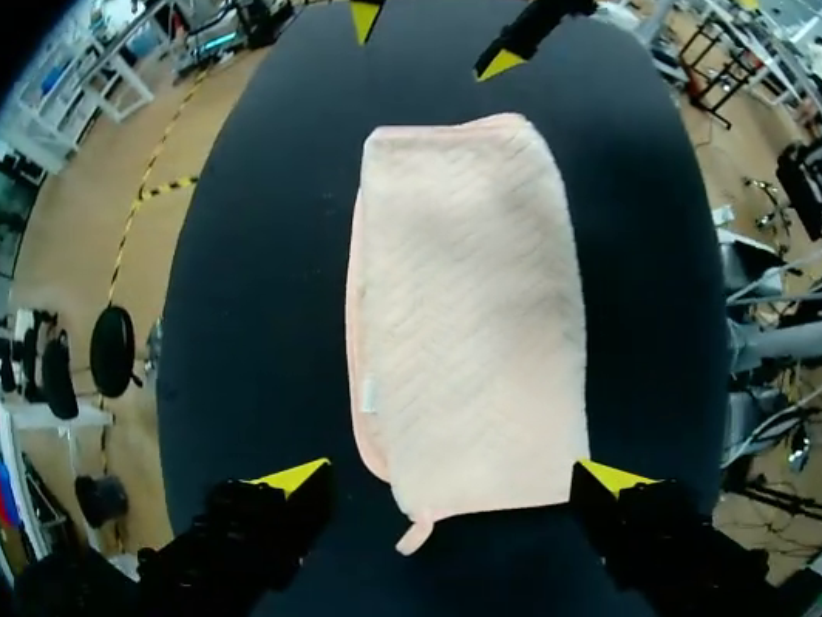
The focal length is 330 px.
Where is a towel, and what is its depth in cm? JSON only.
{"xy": [465, 314], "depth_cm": 25.2}
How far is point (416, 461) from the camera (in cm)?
23.8
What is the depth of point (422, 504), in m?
0.228
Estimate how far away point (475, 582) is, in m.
0.253
